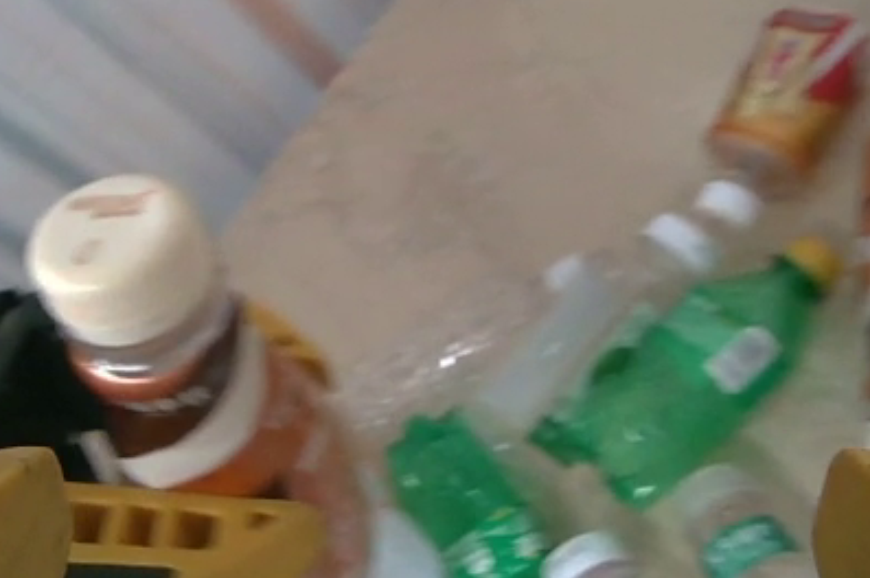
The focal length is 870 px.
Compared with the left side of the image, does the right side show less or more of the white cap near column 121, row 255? less
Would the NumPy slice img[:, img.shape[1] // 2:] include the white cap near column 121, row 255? no
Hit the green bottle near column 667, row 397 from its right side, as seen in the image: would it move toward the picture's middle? yes
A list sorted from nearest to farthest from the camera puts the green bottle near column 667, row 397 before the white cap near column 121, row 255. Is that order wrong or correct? wrong
